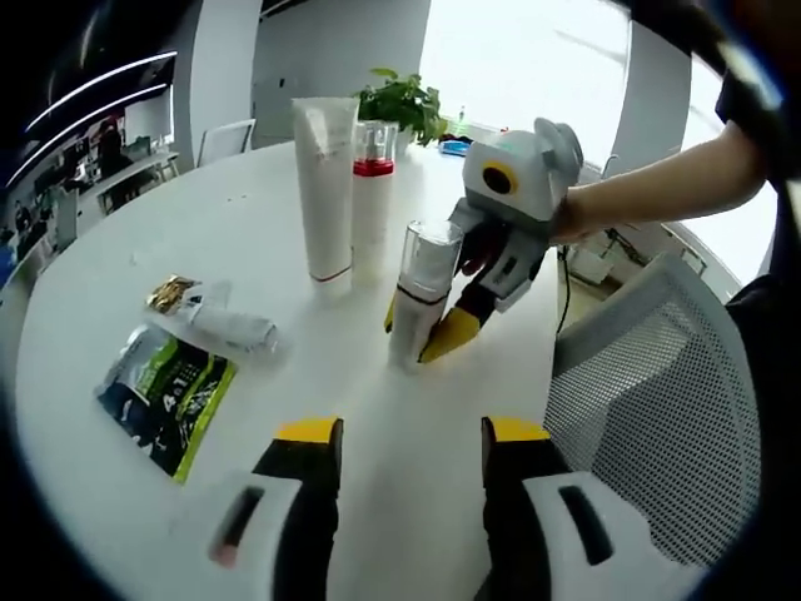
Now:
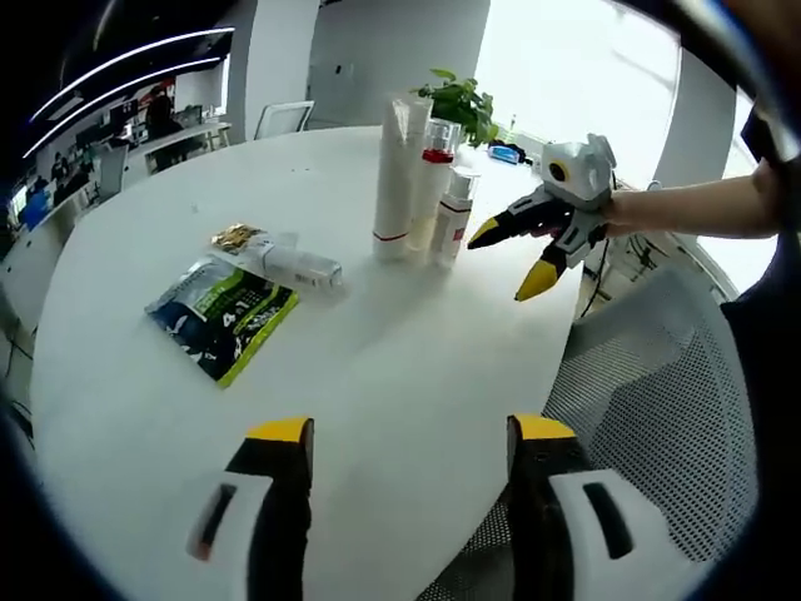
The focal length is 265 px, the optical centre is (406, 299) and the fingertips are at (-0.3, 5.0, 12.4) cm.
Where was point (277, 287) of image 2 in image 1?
[212, 356]
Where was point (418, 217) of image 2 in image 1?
[359, 245]
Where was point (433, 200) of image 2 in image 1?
[373, 222]
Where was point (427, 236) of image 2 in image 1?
[371, 265]
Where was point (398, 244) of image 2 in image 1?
[340, 281]
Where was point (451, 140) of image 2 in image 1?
[388, 145]
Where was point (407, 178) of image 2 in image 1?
[338, 201]
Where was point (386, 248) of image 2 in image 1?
[326, 289]
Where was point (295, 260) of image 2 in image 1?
[224, 324]
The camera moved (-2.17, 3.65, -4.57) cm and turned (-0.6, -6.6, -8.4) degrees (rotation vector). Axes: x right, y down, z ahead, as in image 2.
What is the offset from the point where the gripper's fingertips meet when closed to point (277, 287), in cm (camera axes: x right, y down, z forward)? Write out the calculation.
Same point in image 1: (212, 356)
Lens distortion: too large to triangulate
Depth ≈ 24.8 cm
Right of the camera ≈ -13.2 cm
Down from the camera ≈ -1.2 cm
Offset = (right, down, depth) - fingertips = (-13.2, -1.2, 24.8) - (-0.3, 5.0, 12.4) = (-12.9, -6.2, 12.4) cm
Between the fingers? no
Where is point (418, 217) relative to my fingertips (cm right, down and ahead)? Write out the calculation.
Same point in image 1: (359, 245)
Lens distortion: too large to triangulate
Depth ≈ 30.3 cm
Right of the camera ≈ 1.5 cm
Down from the camera ≈ -9.7 cm
Offset = (right, down, depth) - fingertips = (1.5, -9.7, 30.3) - (-0.3, 5.0, 12.4) = (1.8, -14.7, 17.9) cm
Between the fingers? no
